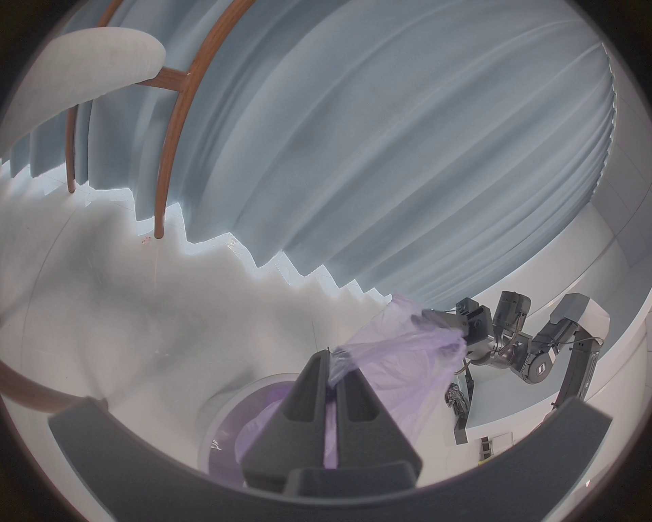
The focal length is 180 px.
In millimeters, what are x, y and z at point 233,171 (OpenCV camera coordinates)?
(-193, -188, 319)

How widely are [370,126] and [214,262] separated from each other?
1.681 feet

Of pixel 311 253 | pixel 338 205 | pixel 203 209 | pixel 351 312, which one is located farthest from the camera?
pixel 351 312

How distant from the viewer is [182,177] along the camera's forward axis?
353 mm

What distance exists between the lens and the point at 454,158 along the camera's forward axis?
32.0cm

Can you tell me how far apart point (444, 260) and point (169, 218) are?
3.823 ft

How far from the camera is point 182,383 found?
0.249 metres

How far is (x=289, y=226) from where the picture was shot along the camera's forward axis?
1.349 ft

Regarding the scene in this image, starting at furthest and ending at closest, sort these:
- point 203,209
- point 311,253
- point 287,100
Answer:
point 311,253 > point 203,209 > point 287,100

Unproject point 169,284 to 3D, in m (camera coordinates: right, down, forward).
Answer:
(-0.376, 0.055, 0.336)

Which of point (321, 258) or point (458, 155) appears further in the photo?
point (321, 258)

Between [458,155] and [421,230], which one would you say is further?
[421,230]

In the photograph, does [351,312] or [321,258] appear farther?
[351,312]

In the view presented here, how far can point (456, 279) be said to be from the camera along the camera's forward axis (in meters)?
1.092

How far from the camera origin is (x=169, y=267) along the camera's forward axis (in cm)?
35.5

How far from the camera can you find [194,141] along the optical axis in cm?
29.3

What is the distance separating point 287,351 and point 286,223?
0.363m

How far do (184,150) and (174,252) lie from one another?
26.3cm

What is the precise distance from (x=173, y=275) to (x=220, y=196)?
22.9 cm

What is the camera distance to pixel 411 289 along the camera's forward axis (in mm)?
1048

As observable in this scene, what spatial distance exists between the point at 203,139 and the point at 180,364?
1.584 ft

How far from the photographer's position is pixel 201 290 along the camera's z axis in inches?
15.55

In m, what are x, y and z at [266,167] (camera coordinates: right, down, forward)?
(-0.133, -0.212, 0.355)
